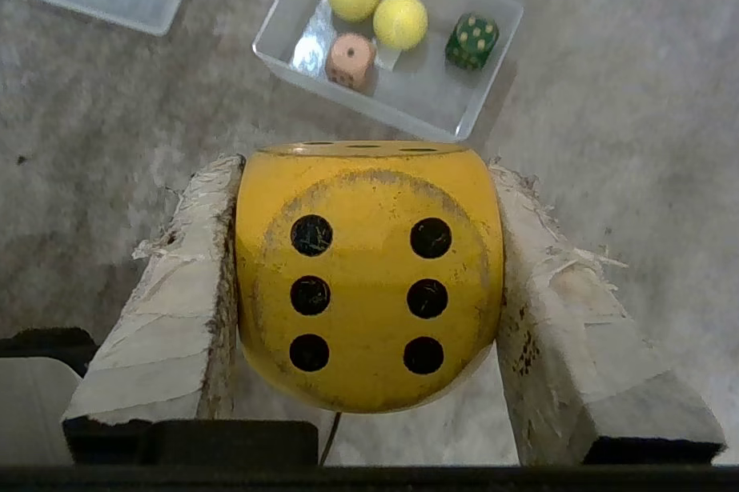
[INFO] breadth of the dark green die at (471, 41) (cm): 5.1
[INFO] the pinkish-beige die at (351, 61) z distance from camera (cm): 60.5
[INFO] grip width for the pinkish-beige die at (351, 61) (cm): 5.4
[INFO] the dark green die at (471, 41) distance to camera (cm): 59.8
